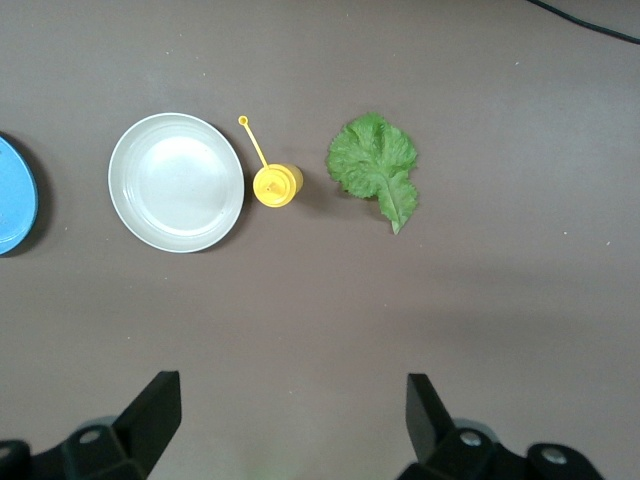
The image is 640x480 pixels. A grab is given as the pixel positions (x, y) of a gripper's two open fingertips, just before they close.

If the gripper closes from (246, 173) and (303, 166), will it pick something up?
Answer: Yes

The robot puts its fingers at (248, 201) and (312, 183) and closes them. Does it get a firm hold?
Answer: Yes

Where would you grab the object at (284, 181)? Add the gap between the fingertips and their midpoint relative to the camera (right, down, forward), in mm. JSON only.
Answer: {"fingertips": [[244, 186], [306, 168]], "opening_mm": 75, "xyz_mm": [-54, -74, 448]}

